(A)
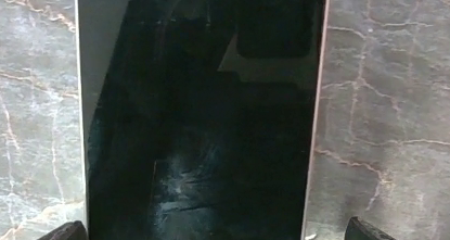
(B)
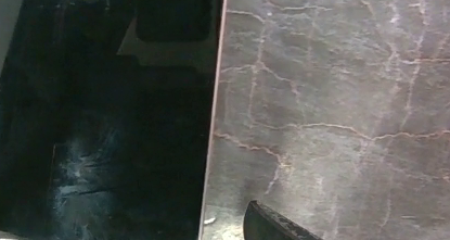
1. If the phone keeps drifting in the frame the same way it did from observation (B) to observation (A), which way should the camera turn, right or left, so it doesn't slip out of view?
right
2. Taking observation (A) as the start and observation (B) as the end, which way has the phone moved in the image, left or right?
left
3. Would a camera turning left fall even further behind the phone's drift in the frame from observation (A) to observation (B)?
no
